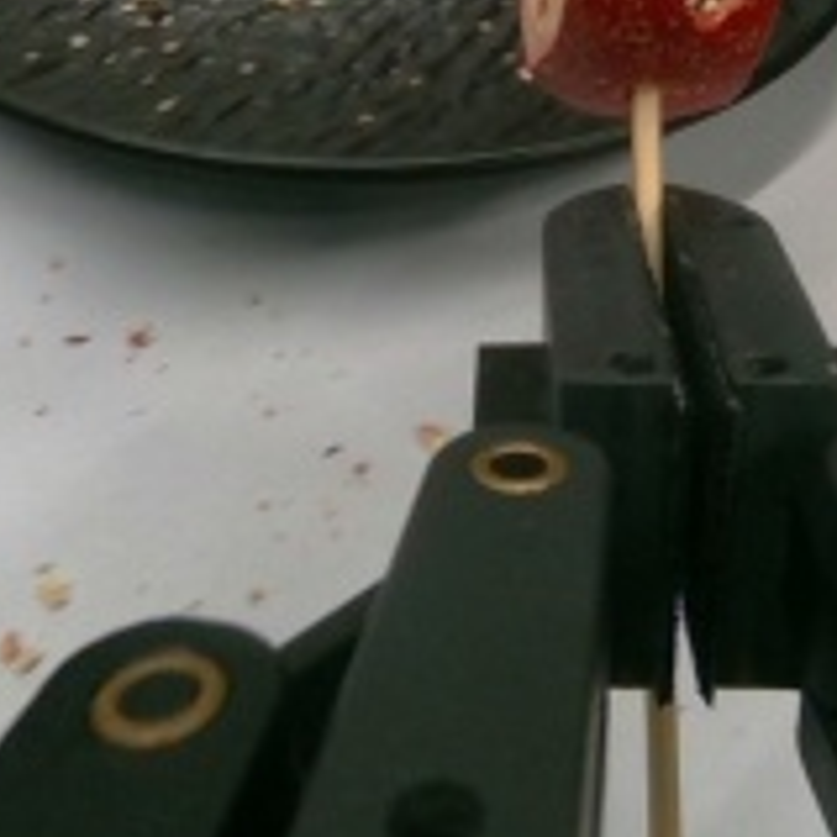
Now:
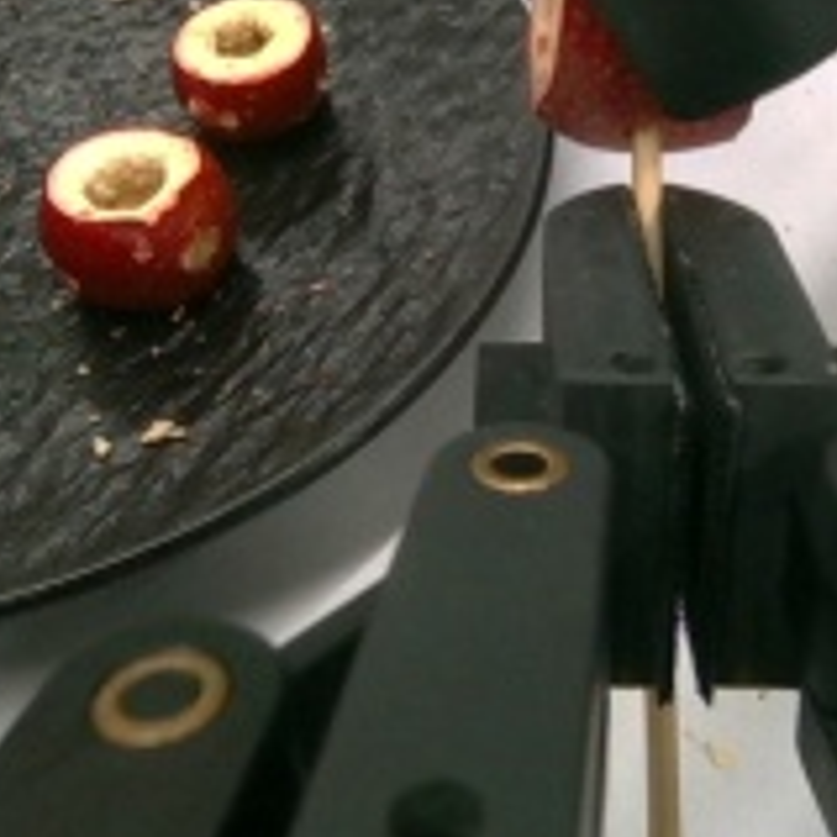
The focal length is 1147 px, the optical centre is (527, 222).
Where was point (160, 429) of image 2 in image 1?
hidden
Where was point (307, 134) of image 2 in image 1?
out of view
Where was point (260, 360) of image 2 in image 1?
hidden
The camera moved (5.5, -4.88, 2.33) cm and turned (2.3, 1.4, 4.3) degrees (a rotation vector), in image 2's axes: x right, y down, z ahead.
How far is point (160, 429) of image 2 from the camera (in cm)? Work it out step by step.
In image 1: hidden, so can't triangulate
Depth ≈ 16.7 cm
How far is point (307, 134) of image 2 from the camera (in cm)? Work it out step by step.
In image 1: out of view, so can't triangulate
Depth ≈ 22.0 cm
